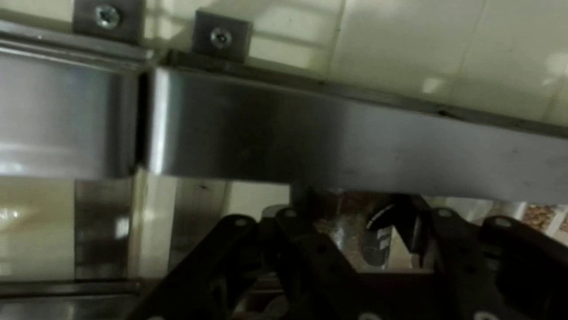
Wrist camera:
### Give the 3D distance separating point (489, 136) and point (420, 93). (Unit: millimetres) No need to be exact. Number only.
96

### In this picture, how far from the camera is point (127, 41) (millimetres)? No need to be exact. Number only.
135

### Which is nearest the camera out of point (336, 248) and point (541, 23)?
point (336, 248)

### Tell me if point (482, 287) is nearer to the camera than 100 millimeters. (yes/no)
yes

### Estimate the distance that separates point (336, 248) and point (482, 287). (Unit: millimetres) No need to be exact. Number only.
37

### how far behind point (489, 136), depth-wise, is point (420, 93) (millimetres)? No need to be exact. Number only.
89

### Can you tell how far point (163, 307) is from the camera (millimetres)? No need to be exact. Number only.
80

